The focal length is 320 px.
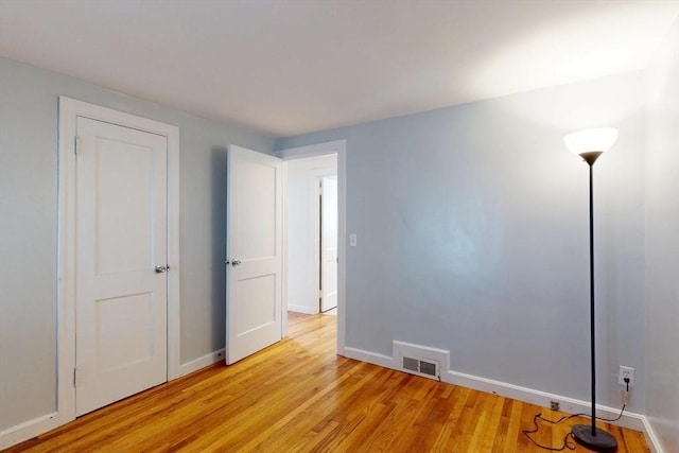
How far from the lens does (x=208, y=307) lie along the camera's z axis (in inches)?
119

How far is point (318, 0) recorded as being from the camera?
141 cm

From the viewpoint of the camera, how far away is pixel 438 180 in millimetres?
2719

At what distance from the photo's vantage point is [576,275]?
219 cm

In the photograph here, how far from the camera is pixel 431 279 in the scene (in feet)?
8.97

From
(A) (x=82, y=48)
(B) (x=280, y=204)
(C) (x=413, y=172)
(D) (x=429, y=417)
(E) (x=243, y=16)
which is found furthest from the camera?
(B) (x=280, y=204)

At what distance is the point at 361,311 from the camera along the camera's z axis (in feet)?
10.2

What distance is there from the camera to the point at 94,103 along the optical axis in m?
2.25

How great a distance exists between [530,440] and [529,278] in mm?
1016

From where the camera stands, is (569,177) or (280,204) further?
(280,204)

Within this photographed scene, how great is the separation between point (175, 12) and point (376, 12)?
3.02 feet

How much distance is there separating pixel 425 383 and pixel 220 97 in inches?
109

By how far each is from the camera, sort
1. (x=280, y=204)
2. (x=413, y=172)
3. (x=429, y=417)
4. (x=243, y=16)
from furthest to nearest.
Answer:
(x=280, y=204) > (x=413, y=172) > (x=429, y=417) > (x=243, y=16)

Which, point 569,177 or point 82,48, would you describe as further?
point 569,177

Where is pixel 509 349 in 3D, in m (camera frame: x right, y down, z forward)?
(1.27, 0.91, 2.41)

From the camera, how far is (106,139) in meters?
2.30

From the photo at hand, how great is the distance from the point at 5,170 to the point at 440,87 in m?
2.76

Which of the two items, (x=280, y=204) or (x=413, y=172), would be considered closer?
(x=413, y=172)

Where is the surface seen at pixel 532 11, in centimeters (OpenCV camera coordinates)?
(88, -98, 148)

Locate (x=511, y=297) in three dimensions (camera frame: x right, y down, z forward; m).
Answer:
(1.28, 0.53, 2.40)

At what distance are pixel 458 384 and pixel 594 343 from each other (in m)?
1.00

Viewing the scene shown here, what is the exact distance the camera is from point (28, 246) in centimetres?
195

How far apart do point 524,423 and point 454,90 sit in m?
2.29
